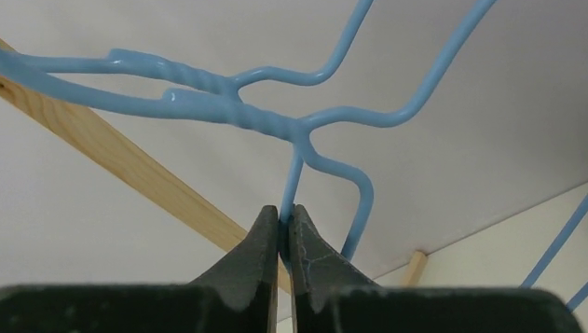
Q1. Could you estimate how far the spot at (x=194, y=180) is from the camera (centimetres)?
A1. Depth: 42.0cm.

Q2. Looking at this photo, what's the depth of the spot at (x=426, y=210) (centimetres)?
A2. About 51.1cm from the camera.

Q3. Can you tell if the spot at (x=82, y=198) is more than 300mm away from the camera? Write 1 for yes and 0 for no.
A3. 1

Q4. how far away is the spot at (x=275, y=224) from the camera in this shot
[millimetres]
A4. About 120mm.

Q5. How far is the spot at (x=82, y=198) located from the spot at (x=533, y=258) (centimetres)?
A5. About 52.9cm, straight-line.

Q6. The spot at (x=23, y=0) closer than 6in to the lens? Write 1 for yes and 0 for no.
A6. 0

